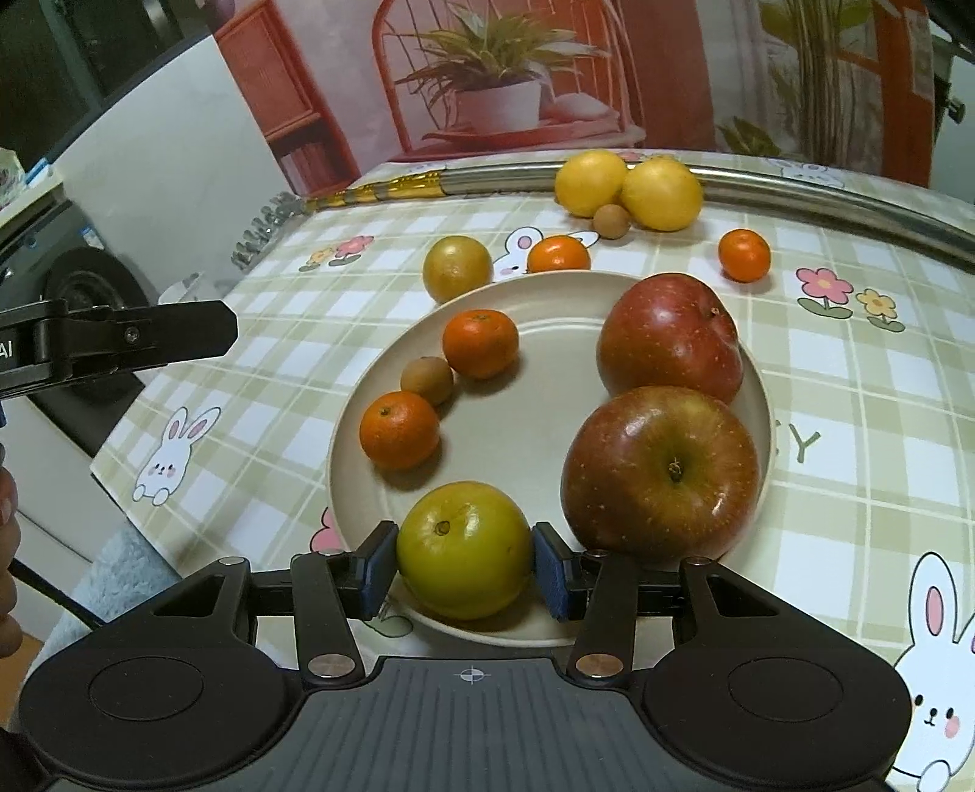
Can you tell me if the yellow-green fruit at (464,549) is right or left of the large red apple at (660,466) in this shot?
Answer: left
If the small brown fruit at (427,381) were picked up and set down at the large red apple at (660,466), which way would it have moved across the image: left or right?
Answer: right
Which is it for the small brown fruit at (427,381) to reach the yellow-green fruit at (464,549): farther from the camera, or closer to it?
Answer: closer
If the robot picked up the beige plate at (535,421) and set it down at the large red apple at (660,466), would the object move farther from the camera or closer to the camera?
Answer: closer
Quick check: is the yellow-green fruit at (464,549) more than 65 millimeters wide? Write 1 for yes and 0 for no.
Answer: 0
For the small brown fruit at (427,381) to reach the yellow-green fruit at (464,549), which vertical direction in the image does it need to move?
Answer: down
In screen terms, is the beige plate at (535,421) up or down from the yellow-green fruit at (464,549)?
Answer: up
